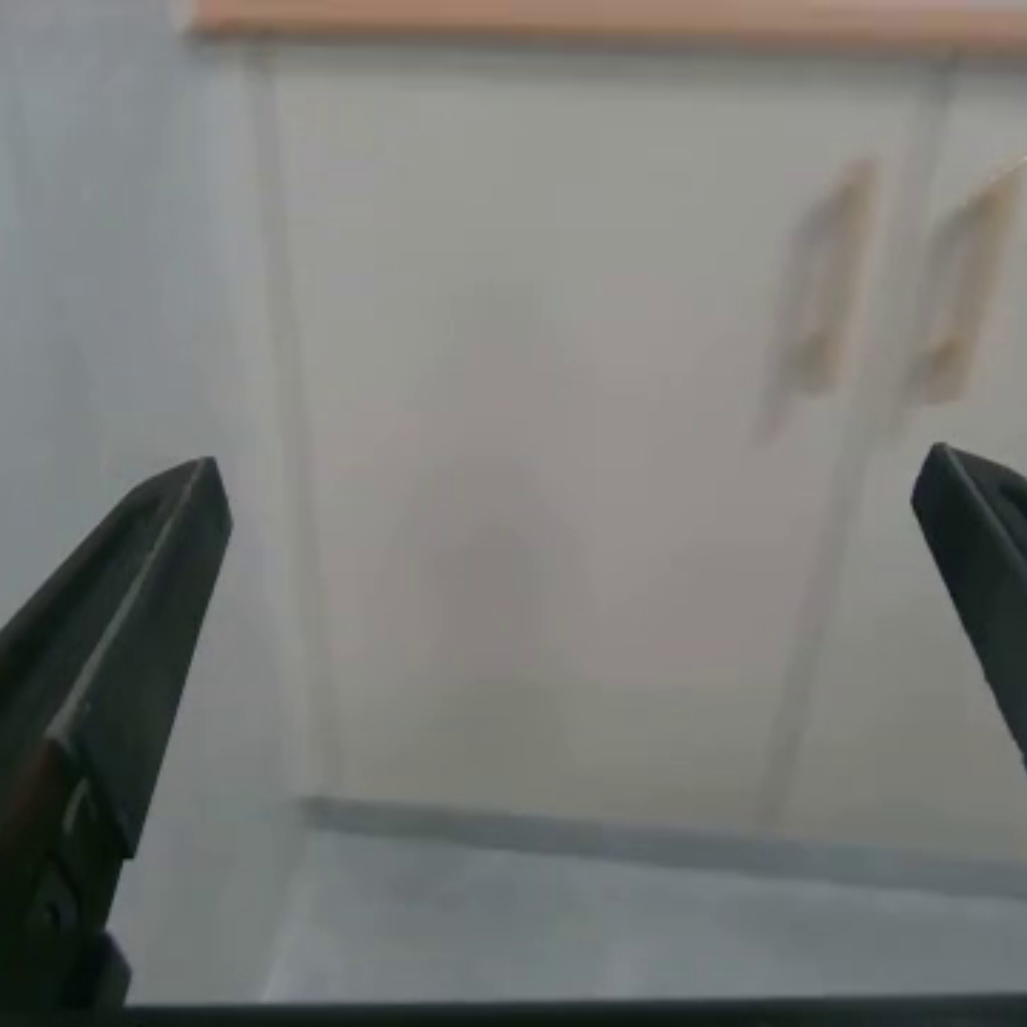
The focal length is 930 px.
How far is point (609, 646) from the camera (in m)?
0.748
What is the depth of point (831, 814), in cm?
83.1
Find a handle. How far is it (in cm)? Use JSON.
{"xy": [988, 212], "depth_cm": 54.3}
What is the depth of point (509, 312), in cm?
61.2
